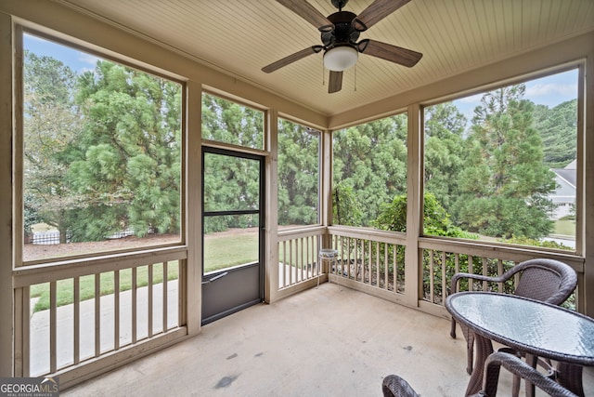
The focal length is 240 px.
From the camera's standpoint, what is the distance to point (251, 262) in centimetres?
328

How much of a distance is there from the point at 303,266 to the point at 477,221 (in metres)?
2.44

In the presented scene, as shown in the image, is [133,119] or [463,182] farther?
[463,182]

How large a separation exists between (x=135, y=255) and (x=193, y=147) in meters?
1.18

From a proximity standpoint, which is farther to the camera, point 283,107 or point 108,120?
point 283,107

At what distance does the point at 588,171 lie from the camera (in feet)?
6.93

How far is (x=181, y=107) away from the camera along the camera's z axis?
2.54 metres

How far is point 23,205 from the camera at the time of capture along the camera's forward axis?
176 cm

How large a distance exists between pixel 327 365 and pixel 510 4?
128 inches

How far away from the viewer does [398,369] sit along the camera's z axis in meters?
2.03

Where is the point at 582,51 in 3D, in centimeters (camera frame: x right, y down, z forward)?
(257, -132, 215)

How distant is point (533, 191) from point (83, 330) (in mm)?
4521

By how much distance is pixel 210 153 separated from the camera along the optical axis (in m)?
2.80

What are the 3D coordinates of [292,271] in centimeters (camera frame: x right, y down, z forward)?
(-7, 113, 372)

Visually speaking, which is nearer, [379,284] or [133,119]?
[133,119]

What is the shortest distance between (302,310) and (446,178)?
2495 millimetres

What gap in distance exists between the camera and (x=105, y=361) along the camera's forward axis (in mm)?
2025

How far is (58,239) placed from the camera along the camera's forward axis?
6.24 ft

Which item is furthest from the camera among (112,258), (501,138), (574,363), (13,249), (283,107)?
(283,107)

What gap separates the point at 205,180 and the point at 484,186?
3206mm

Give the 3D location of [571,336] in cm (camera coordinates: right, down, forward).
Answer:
(150, 75, 130)

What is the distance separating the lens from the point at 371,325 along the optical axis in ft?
8.99

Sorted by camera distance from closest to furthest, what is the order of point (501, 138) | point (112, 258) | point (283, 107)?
point (112, 258)
point (501, 138)
point (283, 107)
